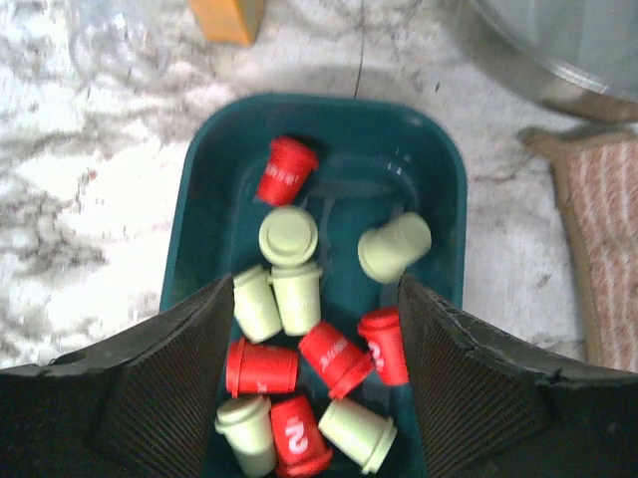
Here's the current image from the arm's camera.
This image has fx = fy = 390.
Prompt: What's the depth to the storage basket located at (x=429, y=169) in millimeters?
Response: approx. 256mm

Prompt: what depth is the spot at pixel (x=75, y=118) at
Answer in millimeters.
Response: approx. 308mm

Prompt: What's the distance from my viewpoint to the spot at pixel (x=321, y=366) in millimeters?
Response: approx. 243mm

Prompt: Ranking the spot at pixel (x=159, y=145) and the spot at pixel (x=337, y=102) by distance from the camera, which comes out farther?
Response: the spot at pixel (x=159, y=145)

Prompt: Out of the spot at pixel (x=164, y=281) and the spot at pixel (x=295, y=84), which one is the farther away?
Response: the spot at pixel (x=295, y=84)

Prompt: Could you estimate how far the spot at pixel (x=265, y=40) is from the camera in millimeters?
Response: approx. 312mm

Prompt: How far is the spot at pixel (x=164, y=281) to the storage basket located at (x=429, y=169) in millimeters?
Response: approx. 177mm

